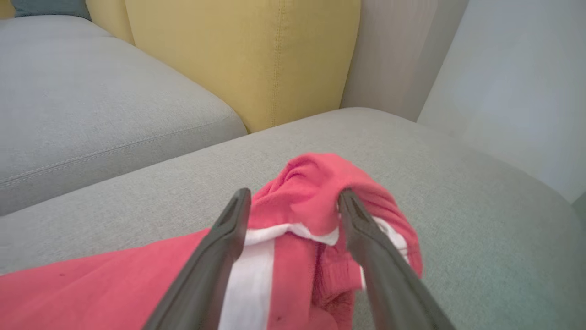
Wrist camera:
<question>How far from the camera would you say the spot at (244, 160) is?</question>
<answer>Somewhere near 32.7 cm.</answer>
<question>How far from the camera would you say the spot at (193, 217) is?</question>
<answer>Somewhere near 22.7 cm.</answer>
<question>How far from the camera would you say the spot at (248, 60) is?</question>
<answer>Somewhere near 52.3 cm.</answer>
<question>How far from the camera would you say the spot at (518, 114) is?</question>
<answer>Somewhere near 63.7 cm.</answer>
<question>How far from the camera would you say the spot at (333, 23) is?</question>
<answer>Somewhere near 51.8 cm.</answer>
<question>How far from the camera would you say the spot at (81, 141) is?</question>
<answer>Somewhere near 37.2 cm.</answer>
